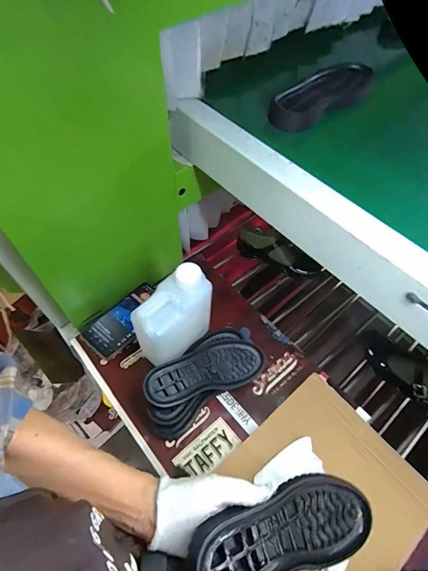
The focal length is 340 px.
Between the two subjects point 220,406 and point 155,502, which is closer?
point 155,502

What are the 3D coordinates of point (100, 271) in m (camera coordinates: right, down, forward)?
(-0.221, -0.026, 0.667)

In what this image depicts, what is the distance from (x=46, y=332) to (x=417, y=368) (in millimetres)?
1256

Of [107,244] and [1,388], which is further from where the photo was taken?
[107,244]

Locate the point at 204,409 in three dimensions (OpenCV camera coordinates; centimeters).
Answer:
(-1.6, 21.7, 60.2)

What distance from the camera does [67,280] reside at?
0.648 meters

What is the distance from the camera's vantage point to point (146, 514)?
1.077ft

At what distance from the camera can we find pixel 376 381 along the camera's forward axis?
83.6 cm

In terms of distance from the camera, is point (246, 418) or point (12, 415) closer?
point (12, 415)

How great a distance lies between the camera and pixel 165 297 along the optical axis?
0.502 metres

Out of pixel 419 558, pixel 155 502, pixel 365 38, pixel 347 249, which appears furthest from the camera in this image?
pixel 365 38

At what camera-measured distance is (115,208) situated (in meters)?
0.551

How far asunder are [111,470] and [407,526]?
462 millimetres

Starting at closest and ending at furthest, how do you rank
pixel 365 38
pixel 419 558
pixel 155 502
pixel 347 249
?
pixel 155 502 < pixel 347 249 < pixel 419 558 < pixel 365 38

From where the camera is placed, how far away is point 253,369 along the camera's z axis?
0.611 meters

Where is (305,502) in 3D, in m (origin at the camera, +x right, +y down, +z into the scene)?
(0.098, 0.234, 0.370)

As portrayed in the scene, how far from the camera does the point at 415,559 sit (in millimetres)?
487

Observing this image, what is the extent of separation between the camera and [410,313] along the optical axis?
0.381 metres

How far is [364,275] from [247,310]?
1.118 ft

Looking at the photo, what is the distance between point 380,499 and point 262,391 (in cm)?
23.9

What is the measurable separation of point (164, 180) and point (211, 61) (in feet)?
0.618

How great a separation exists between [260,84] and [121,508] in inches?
26.68

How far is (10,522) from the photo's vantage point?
185 mm
